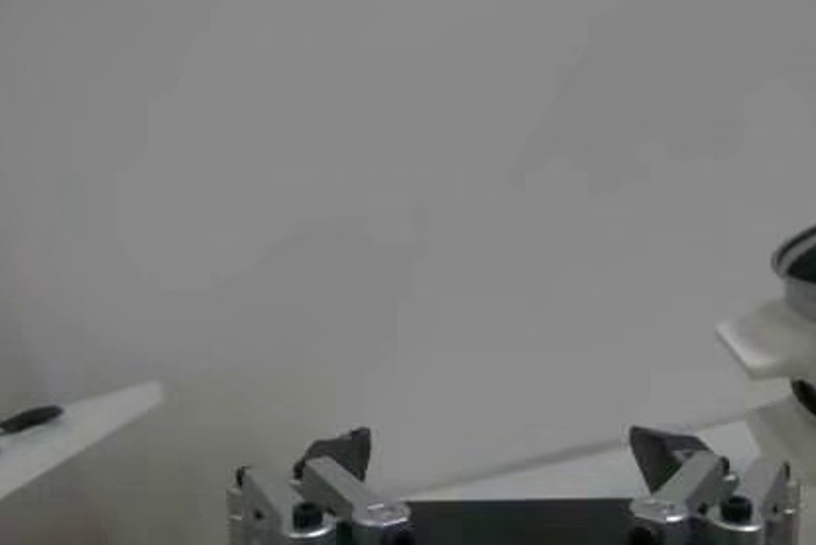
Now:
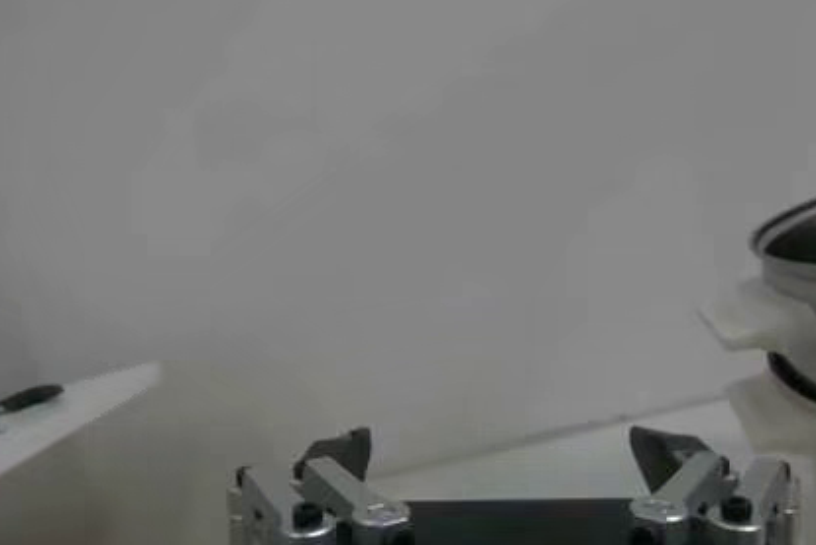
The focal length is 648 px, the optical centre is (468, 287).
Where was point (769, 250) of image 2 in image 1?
[792, 272]
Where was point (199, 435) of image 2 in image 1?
[203, 455]
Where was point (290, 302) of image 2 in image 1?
[295, 319]
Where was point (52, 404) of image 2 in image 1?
[52, 425]
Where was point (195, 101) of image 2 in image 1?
[200, 116]
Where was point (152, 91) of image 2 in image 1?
[157, 106]
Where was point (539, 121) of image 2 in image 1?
[549, 135]
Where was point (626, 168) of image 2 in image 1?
[638, 182]
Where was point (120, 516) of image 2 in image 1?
[122, 537]
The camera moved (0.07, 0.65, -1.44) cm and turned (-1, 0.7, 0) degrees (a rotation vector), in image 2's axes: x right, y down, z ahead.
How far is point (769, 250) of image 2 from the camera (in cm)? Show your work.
In image 1: (792, 272)
Lens distortion: small
Corrected for the turn = (792, 272) rotated by (1, -0.7, 0) degrees = (782, 261)
Disparity in x = 782 - 769 = 13 px
Pixels from centre = 782 - 468 = 314 px
Depth = (focal length * move right - pixels from centre * move ahead) / disparity = (648 * 0.07 - 314 * (-1.44)) / 13 = (45.36 - (-452.16)) / 13 = 497.52 / 13 = 38.3 cm
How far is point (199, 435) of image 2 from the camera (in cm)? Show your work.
In image 1: (203, 455)
Lens distortion: small
Corrected for the turn = (203, 455) rotated by (1, -0.7, 0) degrees = (195, 444)
Disparity in y = 444 - 435 = 9 px, too small to triangulate
Depth ≈ 75.3 cm
